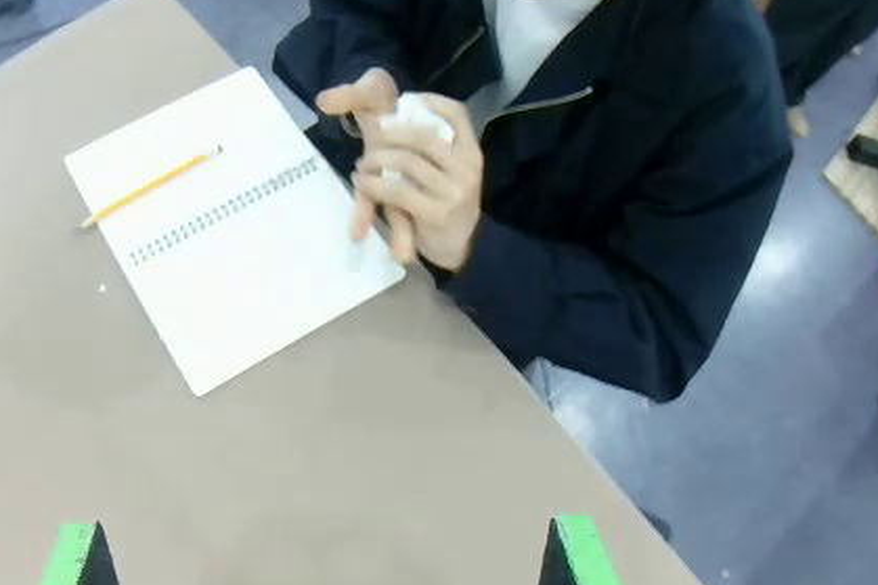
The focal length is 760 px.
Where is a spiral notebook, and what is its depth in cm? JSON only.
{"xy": [237, 256], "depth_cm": 65.3}
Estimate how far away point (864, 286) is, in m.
1.824
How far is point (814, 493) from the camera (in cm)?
161.0
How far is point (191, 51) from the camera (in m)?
0.728
